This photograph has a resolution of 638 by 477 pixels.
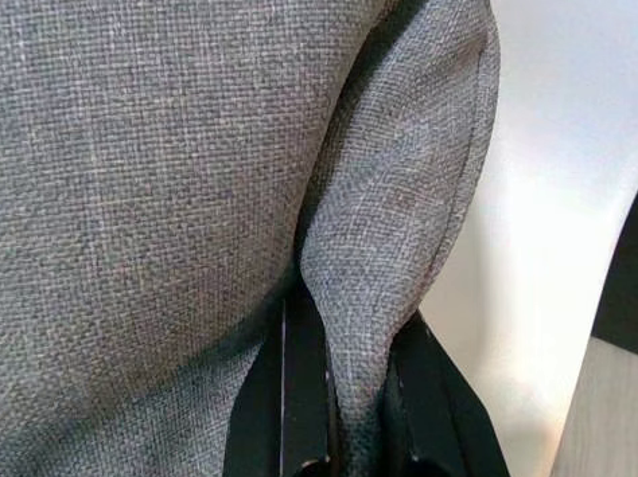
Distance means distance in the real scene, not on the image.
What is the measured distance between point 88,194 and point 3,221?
0.011m

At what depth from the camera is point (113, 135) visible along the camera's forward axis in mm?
66

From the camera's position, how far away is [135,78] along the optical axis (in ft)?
0.218

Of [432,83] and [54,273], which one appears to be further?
[432,83]

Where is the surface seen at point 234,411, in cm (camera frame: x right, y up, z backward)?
(-1.1, -2.3, -7.1)

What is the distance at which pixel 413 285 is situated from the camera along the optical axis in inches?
3.17

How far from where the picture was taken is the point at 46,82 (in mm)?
64

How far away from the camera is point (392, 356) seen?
7.8 cm

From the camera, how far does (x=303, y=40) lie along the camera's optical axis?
7.2cm

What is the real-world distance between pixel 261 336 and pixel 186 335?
0.060 feet

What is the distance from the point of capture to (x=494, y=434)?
73 mm

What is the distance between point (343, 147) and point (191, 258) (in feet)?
0.097

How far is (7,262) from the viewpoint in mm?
66

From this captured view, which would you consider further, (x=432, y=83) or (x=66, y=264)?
(x=432, y=83)

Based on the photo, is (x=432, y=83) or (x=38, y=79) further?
(x=432, y=83)

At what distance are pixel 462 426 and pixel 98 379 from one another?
0.048m

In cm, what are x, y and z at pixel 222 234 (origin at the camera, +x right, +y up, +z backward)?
(-1.3, 0.1, -7.3)

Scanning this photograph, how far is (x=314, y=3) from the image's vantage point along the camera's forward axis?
7.2cm

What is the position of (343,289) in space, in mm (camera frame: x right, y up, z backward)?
(3, -7, -78)
